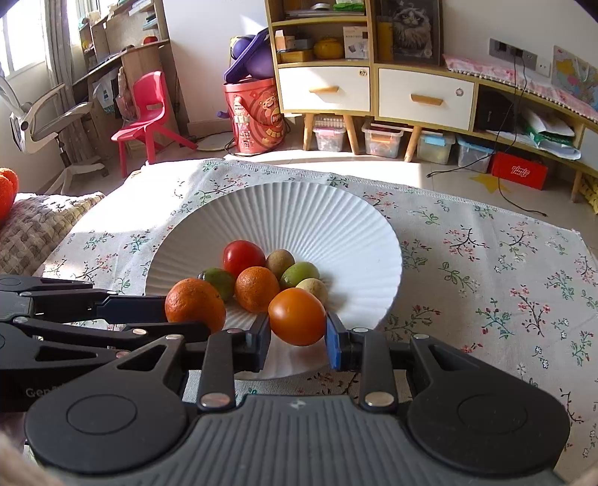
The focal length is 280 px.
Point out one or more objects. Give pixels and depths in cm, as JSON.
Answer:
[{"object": "orange tomato", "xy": [297, 316], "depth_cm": 13.2}, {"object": "red chair", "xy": [146, 112], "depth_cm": 123.1}, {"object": "mandarin", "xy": [257, 289], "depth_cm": 20.0}, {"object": "large orange", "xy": [195, 305], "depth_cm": 15.3}, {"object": "red tomato", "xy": [244, 257], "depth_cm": 22.9}, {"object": "floral tablecloth", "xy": [505, 280], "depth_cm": 22.2}]

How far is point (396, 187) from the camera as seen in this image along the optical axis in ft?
1.14

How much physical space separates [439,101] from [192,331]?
1047 mm

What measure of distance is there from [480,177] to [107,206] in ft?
4.04

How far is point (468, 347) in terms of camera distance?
183 millimetres

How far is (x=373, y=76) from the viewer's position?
832 mm

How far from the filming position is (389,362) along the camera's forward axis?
0.238ft

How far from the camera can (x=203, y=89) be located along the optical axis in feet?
4.47

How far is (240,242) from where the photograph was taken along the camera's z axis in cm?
23.7

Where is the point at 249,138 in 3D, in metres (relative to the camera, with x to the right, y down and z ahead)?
(-0.218, -0.530, 1.182)

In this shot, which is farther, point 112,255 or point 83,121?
point 83,121

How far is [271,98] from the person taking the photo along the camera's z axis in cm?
108.7

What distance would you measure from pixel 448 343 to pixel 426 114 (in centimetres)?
96.2

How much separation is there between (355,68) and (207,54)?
0.91 m

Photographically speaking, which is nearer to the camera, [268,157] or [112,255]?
[112,255]

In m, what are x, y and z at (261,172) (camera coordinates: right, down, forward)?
(-0.052, -0.118, 0.388)

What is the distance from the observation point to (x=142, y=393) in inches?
2.05
